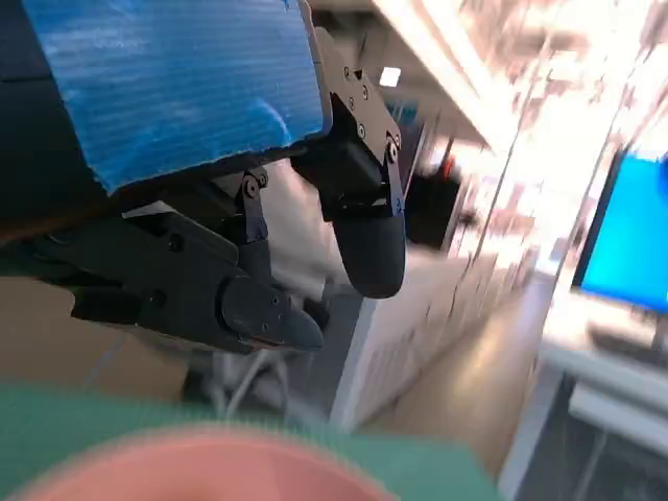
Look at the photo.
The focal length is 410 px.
(1) the point at (633,101) further from lens than the point at (429,367)
Answer yes or no.
Solution: yes
(2) In three-dimensional space, how far apart are the point at (445,215) and the point at (429,367)?
Solution: about 0.80 m
(3) How far away from the viewer does the point at (525,433) sit?
Solution: about 1.01 m
(4) Determine whether the point at (90,411) or the point at (445,215) is closer to the camera.
Solution: the point at (90,411)
(5) Is the point at (623,397) more than 0.6 m from where the picture was taken? Answer yes or no.
Solution: yes
(6) What's the as-the-crow-flies distance from the point at (395,390) to the point at (633,101)?
Solution: about 3.90 m
